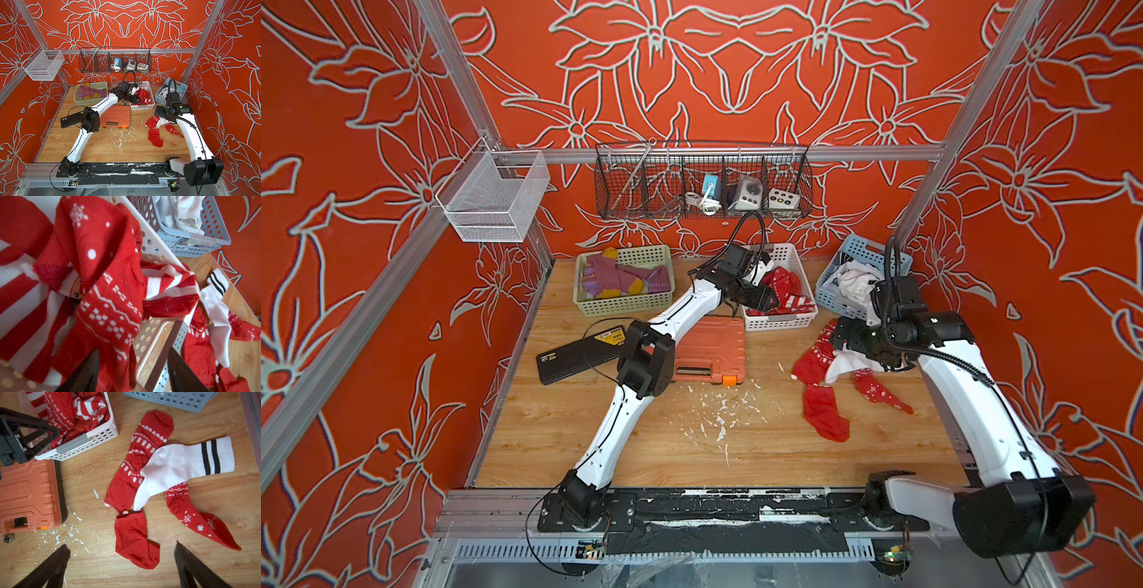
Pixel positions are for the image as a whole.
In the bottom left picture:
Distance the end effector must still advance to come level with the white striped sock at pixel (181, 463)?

Projected onto the approach axis, the distance from the fingertips to the white striped sock at pixel (181, 463) comes to 182 mm.

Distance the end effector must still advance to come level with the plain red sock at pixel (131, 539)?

Projected onto the approach axis, the distance from the fingertips to the plain red sock at pixel (131, 539) comes to 135 mm.

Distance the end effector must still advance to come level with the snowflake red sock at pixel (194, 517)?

Projected onto the approach axis, the distance from the fingertips to the snowflake red sock at pixel (194, 517) comes to 106 mm.

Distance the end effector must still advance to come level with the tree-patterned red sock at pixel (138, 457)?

Projected onto the approach axis, the distance from the fingertips to the tree-patterned red sock at pixel (138, 457) comes to 208 mm.

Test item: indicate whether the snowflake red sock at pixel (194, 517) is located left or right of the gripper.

With respect to the fingers, the snowflake red sock at pixel (194, 517) is located on the right.

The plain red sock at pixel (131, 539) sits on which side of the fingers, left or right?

Relative to my fingers, the plain red sock at pixel (131, 539) is on my right.

